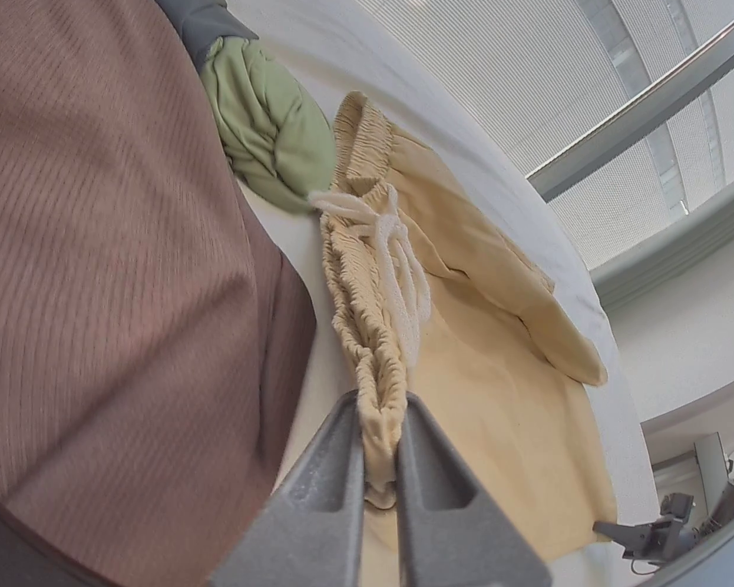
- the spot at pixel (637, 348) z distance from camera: 1526 mm
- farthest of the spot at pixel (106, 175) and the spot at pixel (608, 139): The spot at pixel (608, 139)
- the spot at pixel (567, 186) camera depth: 1186 mm
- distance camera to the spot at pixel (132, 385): 79 mm
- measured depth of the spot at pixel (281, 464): 132 mm
